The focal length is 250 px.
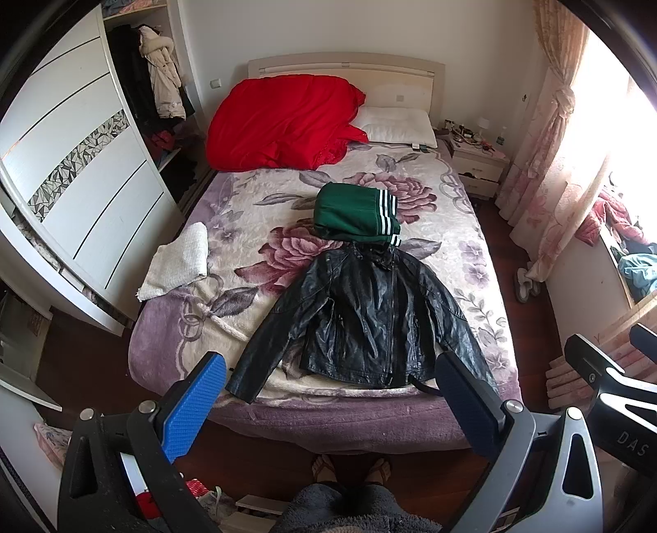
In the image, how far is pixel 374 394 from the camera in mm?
593

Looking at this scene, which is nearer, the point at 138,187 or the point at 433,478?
the point at 433,478

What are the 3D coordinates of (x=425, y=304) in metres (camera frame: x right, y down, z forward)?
(0.283, 0.086, 0.715)

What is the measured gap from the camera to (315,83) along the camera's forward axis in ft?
3.653

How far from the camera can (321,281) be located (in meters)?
0.769

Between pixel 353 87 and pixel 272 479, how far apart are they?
6.940 ft

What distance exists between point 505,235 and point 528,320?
2.185 feet

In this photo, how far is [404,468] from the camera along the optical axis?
0.778 m

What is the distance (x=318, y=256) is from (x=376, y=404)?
49.6 centimetres

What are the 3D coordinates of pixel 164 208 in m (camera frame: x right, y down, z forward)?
(-1.092, -0.445, 1.351)

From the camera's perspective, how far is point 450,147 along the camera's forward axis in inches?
55.99

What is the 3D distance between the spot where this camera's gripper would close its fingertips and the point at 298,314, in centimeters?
57.7

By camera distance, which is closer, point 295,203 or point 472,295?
point 472,295

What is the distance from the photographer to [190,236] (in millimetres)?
833

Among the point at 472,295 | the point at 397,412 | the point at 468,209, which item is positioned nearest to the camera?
the point at 397,412

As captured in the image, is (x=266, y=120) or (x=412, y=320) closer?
(x=412, y=320)

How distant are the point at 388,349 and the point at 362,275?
249mm

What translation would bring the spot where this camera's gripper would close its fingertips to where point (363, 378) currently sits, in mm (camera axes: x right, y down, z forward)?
(85, 235, 485)

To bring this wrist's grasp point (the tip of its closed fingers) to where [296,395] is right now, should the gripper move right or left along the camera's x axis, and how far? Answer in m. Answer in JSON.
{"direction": "left", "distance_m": 0.088}

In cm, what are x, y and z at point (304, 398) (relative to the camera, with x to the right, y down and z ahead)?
(-6.9, 31.8, 59.5)

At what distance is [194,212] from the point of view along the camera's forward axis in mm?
1033

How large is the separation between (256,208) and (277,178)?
22.3 cm

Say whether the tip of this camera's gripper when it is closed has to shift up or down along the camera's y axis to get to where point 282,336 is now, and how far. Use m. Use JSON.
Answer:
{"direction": "down", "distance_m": 0.131}

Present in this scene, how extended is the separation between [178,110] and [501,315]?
214.3 cm

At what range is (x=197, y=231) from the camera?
0.848 m

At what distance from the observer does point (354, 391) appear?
597 millimetres

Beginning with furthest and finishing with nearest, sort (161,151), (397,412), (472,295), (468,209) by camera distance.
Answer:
(161,151)
(468,209)
(472,295)
(397,412)
